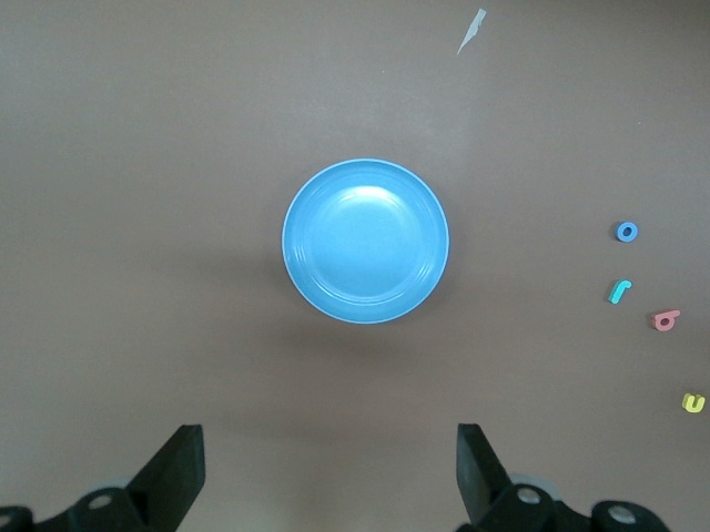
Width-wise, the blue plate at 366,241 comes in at 0.20 m.
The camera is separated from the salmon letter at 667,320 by 0.56 m.
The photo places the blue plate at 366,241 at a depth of 0.53 m.
